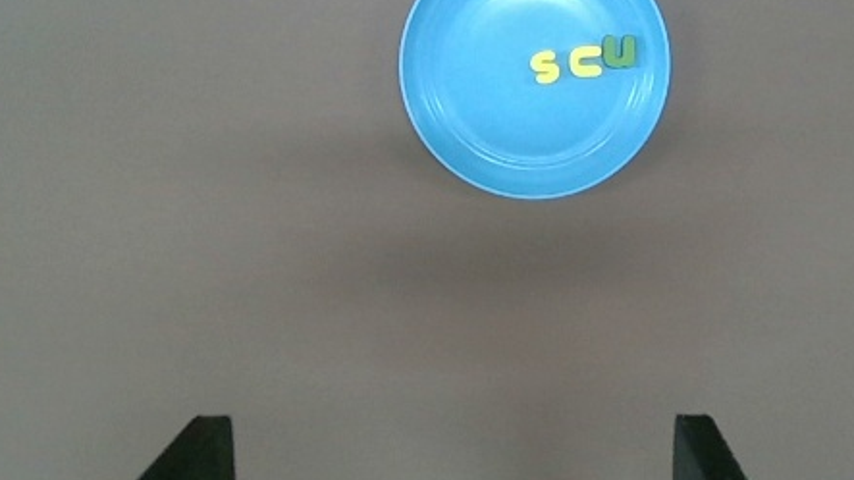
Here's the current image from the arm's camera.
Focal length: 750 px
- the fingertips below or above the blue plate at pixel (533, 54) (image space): Below.
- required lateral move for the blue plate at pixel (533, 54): Right.
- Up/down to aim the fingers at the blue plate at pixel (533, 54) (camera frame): Up.
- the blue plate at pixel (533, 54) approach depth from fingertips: 41 cm.
